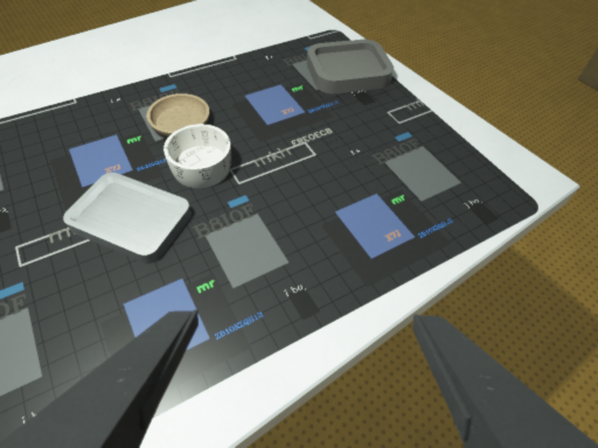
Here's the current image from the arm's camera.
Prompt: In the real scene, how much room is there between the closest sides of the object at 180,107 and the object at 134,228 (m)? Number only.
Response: 0.06

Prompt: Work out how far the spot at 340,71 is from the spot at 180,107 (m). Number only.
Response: 0.18

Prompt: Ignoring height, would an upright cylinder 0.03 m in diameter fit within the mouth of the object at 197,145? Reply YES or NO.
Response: YES.

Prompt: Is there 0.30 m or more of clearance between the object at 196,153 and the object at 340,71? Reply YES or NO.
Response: NO.

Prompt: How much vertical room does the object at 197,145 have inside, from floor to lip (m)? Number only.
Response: 0.02

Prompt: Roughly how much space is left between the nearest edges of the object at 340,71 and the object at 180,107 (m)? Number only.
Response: 0.13

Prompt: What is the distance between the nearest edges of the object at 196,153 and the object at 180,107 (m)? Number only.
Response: 0.01

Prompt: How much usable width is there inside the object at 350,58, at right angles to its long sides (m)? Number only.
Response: 0.06

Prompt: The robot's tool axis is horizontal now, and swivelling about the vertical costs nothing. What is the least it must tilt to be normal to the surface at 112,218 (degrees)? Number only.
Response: 90

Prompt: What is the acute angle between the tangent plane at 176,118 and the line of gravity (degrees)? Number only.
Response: 90

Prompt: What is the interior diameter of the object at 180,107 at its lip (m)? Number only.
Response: 0.05

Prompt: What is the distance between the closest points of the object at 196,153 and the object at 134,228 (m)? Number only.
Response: 0.02

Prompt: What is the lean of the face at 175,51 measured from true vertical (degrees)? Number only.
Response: 90

